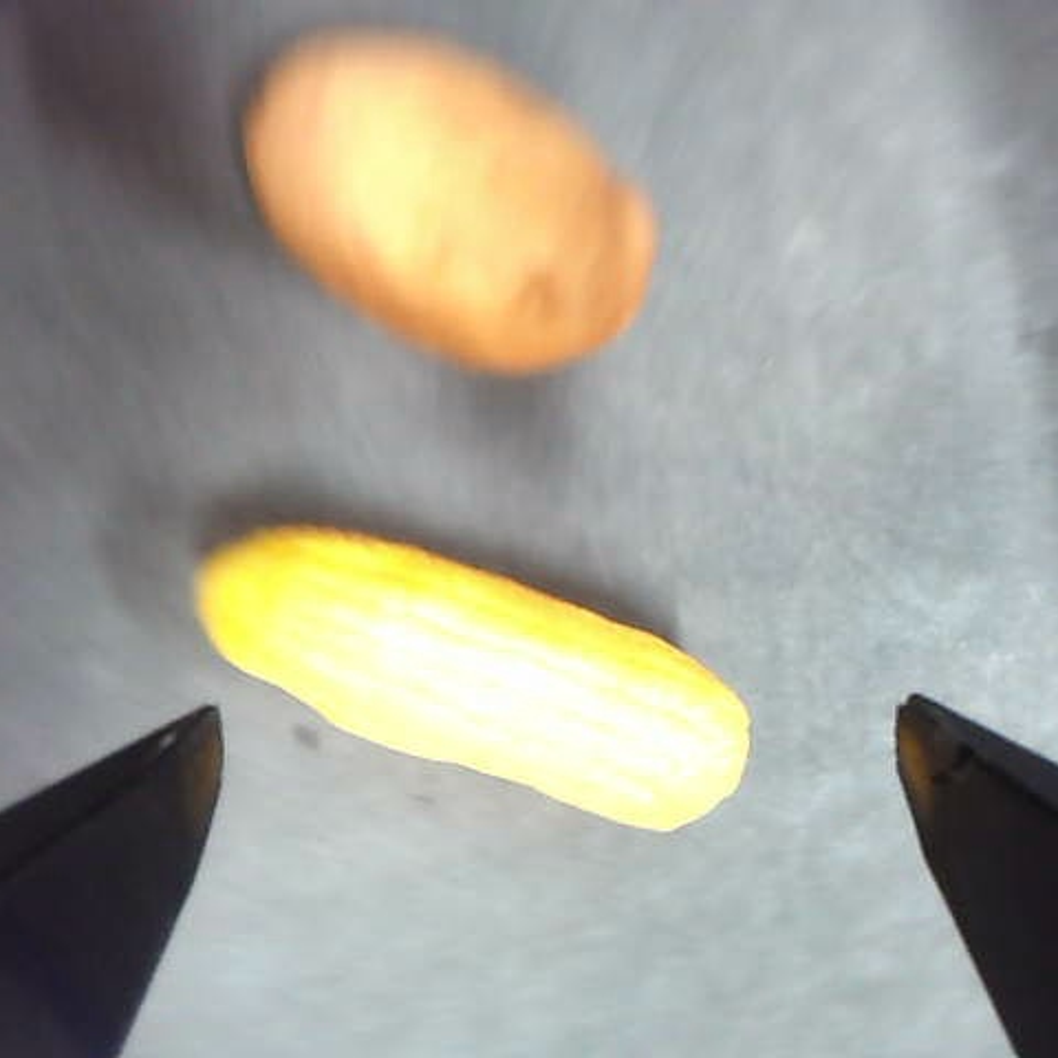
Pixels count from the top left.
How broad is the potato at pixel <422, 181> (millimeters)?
around 59 mm

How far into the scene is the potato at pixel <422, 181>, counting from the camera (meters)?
around 0.194 m

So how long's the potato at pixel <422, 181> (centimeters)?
around 8.9 cm

